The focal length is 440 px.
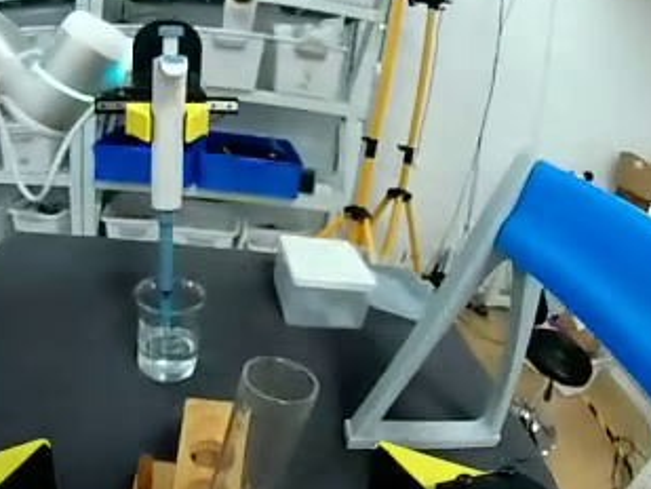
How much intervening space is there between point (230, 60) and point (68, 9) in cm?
102.7

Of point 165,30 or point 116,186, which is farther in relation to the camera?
point 116,186

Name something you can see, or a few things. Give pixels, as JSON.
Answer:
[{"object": "white wall", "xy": [607, 34]}]

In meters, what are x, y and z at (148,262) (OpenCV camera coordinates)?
(-0.252, 0.023, 0.600)

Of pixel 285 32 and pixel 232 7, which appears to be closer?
pixel 232 7

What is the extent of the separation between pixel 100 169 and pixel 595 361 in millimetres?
2353

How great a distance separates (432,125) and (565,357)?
1415 mm

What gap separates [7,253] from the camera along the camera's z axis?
53.1 cm

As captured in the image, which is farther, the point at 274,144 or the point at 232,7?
the point at 274,144

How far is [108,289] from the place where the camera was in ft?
1.676

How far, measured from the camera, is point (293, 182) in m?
1.805

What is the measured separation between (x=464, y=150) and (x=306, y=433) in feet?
7.766

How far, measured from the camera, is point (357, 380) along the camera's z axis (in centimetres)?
45.6

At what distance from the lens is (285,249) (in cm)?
57.0

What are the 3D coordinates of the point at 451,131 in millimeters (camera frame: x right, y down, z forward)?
(737, -637, 2411)

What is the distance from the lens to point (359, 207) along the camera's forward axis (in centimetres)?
181.2

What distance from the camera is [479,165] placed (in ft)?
8.273

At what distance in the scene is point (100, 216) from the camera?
6.043ft
